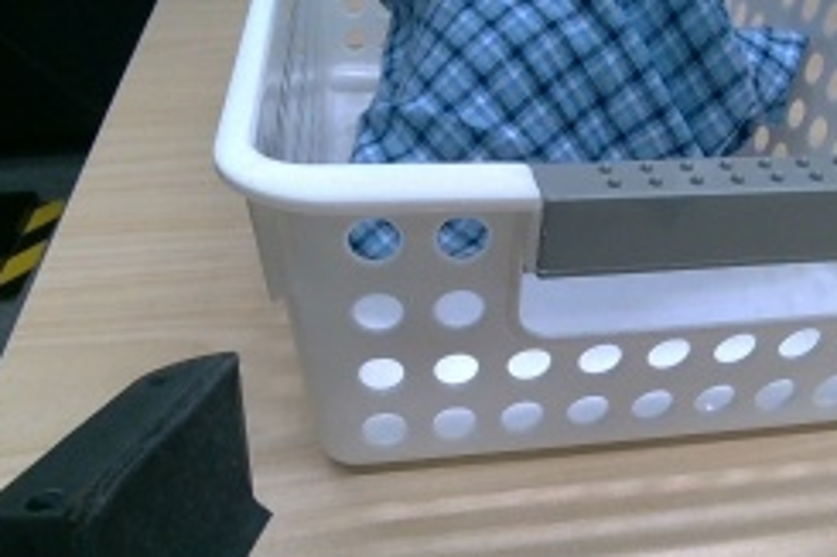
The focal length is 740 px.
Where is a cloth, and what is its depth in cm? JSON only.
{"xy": [568, 56], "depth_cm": 17.9}
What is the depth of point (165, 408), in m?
0.077
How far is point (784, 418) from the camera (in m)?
0.167
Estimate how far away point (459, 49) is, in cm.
18.4
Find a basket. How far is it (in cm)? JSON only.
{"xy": [674, 295], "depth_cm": 21.2}
